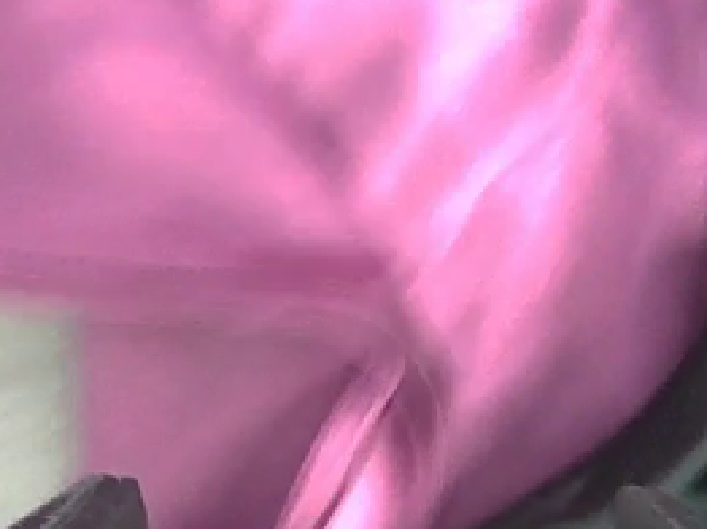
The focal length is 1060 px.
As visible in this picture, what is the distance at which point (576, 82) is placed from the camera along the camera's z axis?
245 millimetres

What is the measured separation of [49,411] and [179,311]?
0.125 ft

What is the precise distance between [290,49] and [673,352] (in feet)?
0.388

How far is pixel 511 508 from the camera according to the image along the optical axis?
0.245 m

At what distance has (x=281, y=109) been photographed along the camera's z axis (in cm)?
23.5

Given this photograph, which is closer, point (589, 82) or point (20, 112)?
point (20, 112)

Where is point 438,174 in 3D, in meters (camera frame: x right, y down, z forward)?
(0.019, -0.020, 0.244)

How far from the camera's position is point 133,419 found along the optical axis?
0.242 m

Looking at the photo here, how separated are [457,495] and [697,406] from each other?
2.79 inches

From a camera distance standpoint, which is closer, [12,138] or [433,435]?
[12,138]

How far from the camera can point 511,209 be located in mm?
249

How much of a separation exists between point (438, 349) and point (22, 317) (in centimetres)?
9.4

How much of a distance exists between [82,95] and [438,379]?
100 millimetres

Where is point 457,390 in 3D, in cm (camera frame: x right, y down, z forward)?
(2.5, 3.0, 25.4)

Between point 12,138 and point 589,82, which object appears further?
point 589,82

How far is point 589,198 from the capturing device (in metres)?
0.251

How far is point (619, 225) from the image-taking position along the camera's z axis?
0.830ft

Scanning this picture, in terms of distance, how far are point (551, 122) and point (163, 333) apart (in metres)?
0.100

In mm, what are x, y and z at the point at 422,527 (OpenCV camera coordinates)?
(17, 64, 252)

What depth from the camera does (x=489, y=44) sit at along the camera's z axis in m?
0.241

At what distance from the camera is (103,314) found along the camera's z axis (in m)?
0.236
